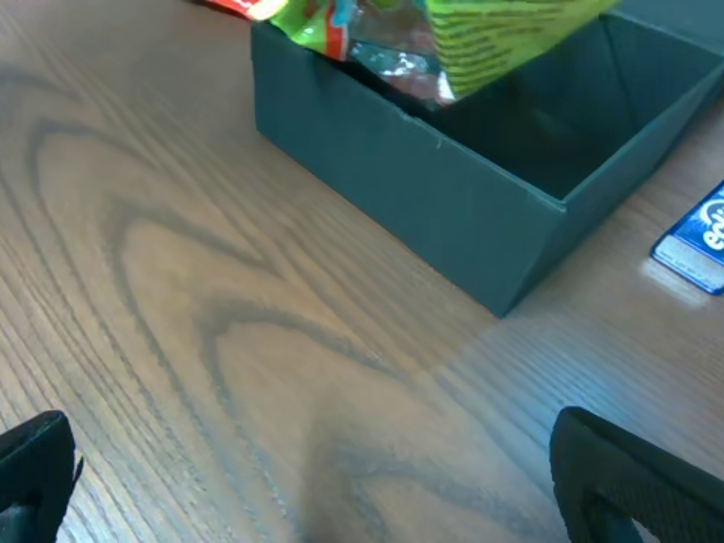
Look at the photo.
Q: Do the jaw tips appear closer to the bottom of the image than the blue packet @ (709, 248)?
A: Yep.
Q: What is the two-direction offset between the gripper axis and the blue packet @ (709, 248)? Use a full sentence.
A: It's 21.2 centimetres to the right and 2.5 centimetres down in the gripper's frame.
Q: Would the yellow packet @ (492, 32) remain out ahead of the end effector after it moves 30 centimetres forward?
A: Nope
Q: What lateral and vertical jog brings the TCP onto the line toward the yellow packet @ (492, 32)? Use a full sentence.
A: Move 6.8 centimetres to the right and 7.6 centimetres up to align with the yellow packet @ (492, 32).
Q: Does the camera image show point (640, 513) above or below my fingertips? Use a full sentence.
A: In the camera image, point (640, 513) is below the fingertips.
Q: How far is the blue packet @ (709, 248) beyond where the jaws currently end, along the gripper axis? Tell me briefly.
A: Around 16.6 centimetres forward.
